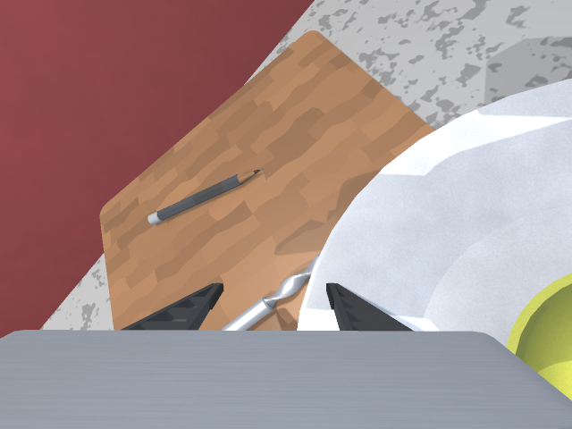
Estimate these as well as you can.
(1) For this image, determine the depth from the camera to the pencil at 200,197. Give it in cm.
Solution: 25.6 cm
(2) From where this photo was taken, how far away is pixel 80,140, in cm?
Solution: 55.4 cm
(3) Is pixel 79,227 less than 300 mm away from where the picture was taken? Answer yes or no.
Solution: No
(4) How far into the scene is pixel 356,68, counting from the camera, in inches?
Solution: 9.6 in
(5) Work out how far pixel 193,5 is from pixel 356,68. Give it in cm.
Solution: 44.5 cm
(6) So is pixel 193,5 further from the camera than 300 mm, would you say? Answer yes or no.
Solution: Yes
